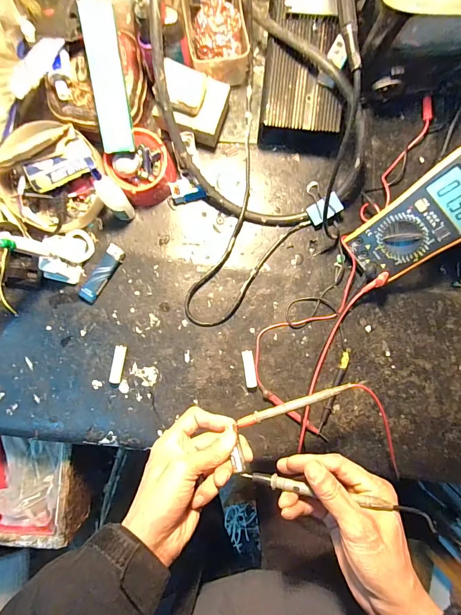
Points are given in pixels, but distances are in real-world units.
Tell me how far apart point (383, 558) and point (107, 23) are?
0.582 metres

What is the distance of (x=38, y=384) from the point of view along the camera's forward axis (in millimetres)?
484

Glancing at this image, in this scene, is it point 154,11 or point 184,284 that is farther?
point 184,284

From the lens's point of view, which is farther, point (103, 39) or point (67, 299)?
point (67, 299)

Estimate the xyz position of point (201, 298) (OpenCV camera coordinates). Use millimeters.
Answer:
(-40, -12, 486)

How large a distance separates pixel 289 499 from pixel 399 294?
1.030 ft

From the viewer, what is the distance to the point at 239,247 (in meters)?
0.493

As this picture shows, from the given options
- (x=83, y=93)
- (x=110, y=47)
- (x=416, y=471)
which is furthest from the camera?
(x=416, y=471)

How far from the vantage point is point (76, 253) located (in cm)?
47.4

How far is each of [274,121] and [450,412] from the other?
456 millimetres

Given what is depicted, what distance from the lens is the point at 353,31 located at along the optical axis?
289mm

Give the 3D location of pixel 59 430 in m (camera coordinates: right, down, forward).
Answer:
(-0.235, 0.170, 0.484)

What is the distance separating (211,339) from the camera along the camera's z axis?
483mm

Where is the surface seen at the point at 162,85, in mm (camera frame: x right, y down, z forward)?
(-74, -243, 392)

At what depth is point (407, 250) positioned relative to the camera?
0.435m

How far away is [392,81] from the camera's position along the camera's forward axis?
1.395 feet

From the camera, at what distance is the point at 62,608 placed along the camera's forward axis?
10.40 inches

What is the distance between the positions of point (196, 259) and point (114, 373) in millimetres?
189

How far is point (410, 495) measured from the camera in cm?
94.9

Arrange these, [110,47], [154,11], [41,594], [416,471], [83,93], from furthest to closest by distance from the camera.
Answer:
1. [416,471]
2. [83,93]
3. [110,47]
4. [154,11]
5. [41,594]

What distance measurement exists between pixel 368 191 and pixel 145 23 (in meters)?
0.333

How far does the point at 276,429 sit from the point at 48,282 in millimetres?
371
